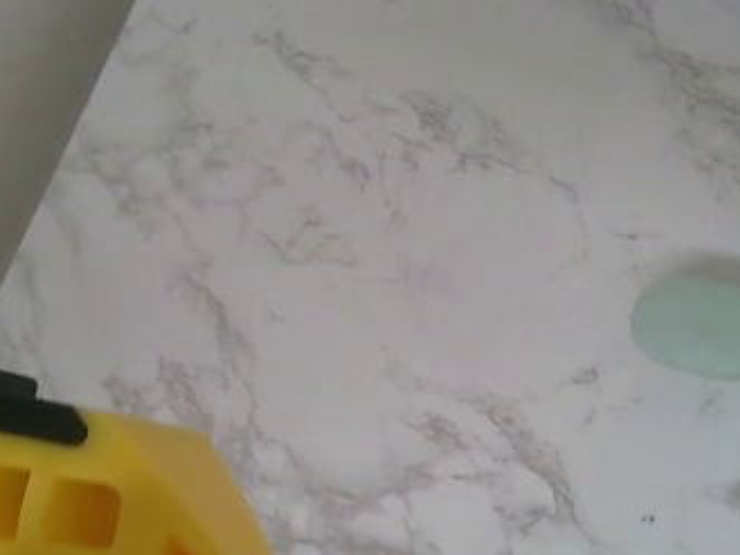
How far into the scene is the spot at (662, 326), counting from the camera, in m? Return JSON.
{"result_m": 0.403}
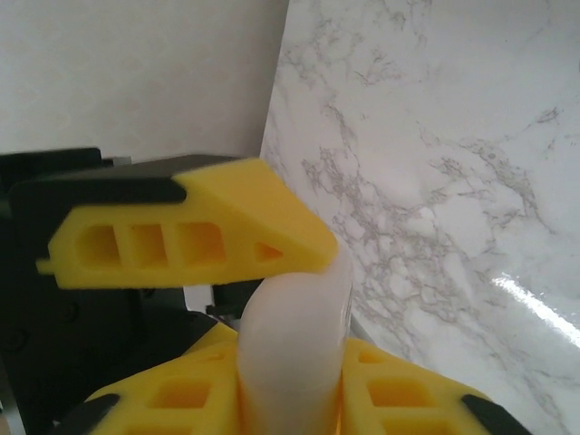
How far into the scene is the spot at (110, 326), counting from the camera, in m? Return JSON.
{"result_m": 0.121}
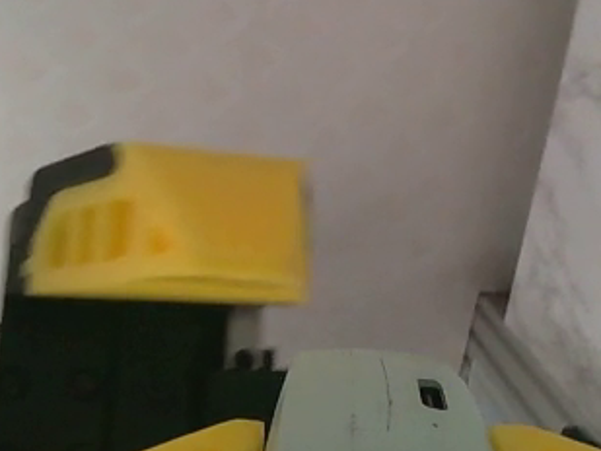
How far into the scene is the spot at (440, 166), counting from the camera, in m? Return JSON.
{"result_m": 0.742}
